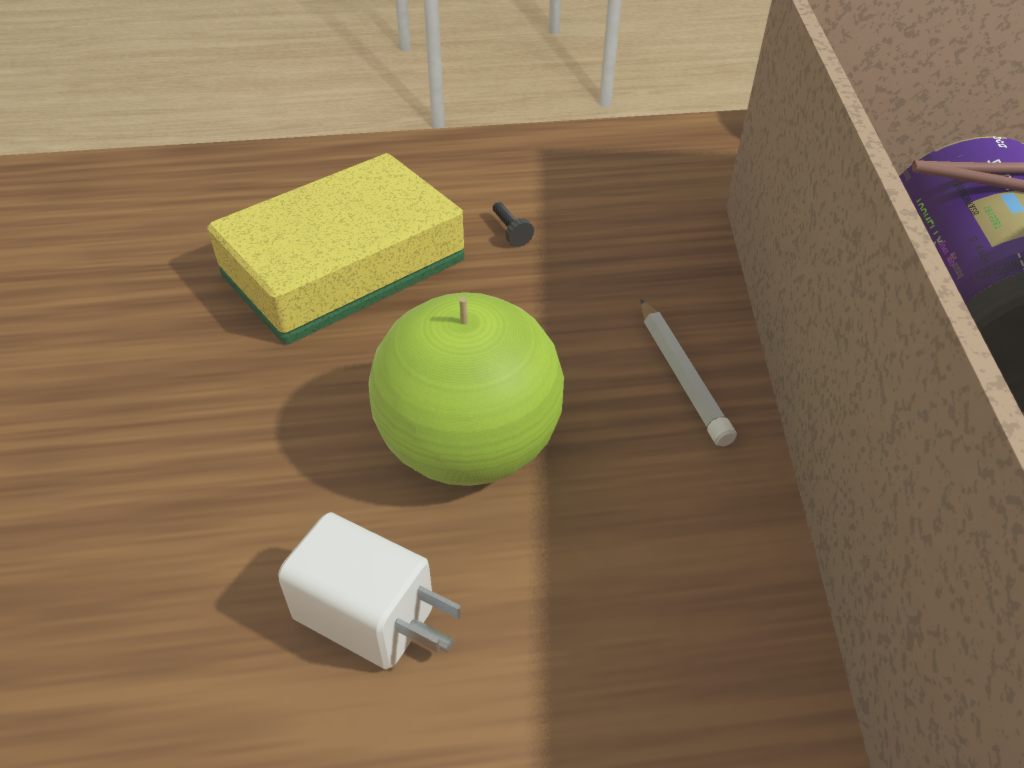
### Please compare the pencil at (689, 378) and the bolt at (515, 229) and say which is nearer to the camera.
the pencil

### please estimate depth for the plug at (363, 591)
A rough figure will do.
26 cm

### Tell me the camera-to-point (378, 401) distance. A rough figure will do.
30 cm

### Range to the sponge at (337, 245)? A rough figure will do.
38 cm

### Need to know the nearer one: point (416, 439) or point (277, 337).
point (416, 439)

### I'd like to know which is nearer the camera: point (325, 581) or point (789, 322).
point (325, 581)

